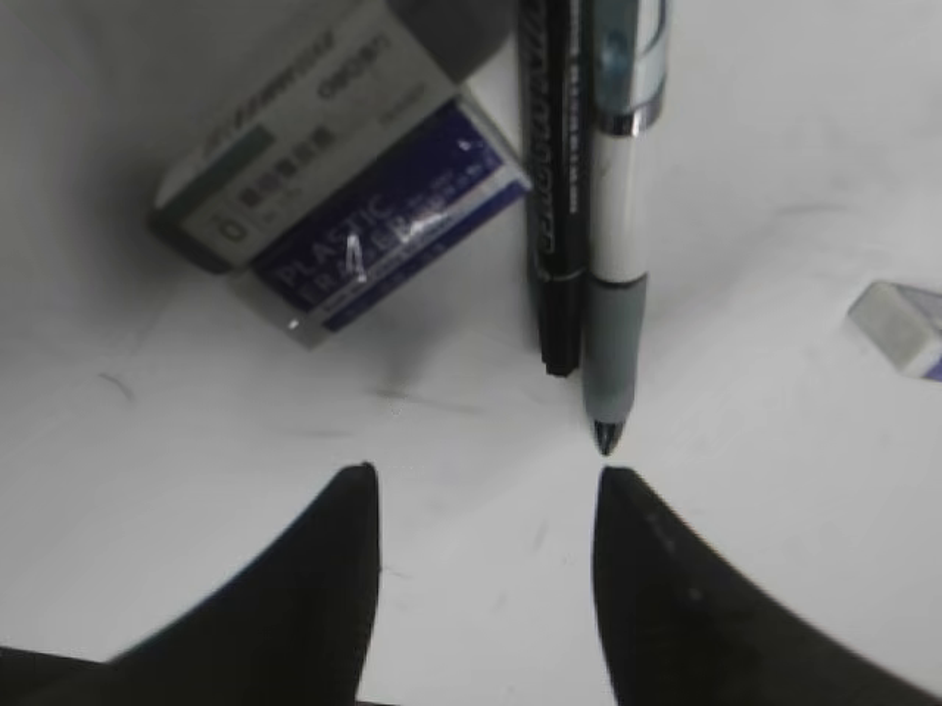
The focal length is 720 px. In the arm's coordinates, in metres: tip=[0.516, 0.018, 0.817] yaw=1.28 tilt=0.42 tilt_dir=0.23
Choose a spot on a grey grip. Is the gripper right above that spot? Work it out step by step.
Grey grip: at (614, 341)
Where the gripper would land: (440, 361)
Offset right in the picture ≈ 0.034 m
Offset up in the picture ≈ 0.007 m
Picture right, in the arm's axes = (cos(yaw), sin(yaw)) = (cos(1.28), sin(1.28)) = (0.287, 0.958)
Picture up, in the arm's axes = (-sin(yaw), cos(yaw)) = (-0.958, 0.287)
Move = offset right · picture right + offset up · picture up = 0.034 · (0.287, 0.958) + 0.007 · (-0.958, 0.287) = (0.003, 0.035) m
Goal = tip + move = (0.516, 0.018) + (0.003, 0.035) = (0.519, 0.053) m
Length of the move = √(0.003² + 0.035²) = 0.035 m
Lined up (within 0.02 m)? 0.035 ≥ 0.02, so no
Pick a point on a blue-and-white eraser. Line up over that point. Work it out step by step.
Blue-and-white eraser: at (345, 237)
Where the gripper would land: (440, 361)
Offset right in the picture ≈ -0.016 m
Offset up in the picture ≈ 0.040 m
Picture right, in the arm's axes = (cos(yaw), sin(yaw)) = (cos(1.28), sin(1.28)) = (0.287, 0.958)
Picture up, in the arm's axes = (-sin(yaw), cos(yaw)) = (-0.958, 0.287)
Move = offset right · picture right + offset up · picture up = -0.016 · (0.287, 0.958) + 0.040 · (-0.958, 0.287) = (-0.043, -0.004) m
Goal = tip + move = (0.516, 0.018) + (-0.043, -0.004) = (0.473, 0.014) m
Length of the move = √((-0.043)² + (-0.004)²) = 0.043 m
Already lined up (within 0.02 m)? 0.043 ≥ 0.02, so no
